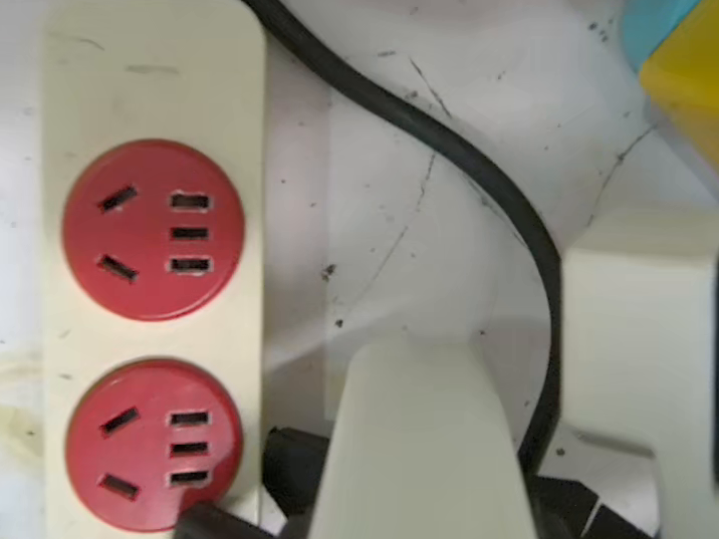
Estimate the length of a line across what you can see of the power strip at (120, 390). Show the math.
Real size ~ 4.6 cm
Opposite edges: (43, 390), (263, 392)
Apparent size = sqrt((263 - 43)**2 + (392 - 390)**2) = 220 px
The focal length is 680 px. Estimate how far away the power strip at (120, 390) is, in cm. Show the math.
Distance = focal length * real size / apparent size = 680 * 4.6 / 220 = 14.2 cm
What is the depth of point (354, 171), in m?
0.18
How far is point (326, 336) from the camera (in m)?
0.18
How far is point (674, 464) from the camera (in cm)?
8.9
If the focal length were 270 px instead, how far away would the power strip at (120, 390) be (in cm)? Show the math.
Distance = focal length * real size / apparent size = 270 * 4.6 / 220 = 5.6 cm
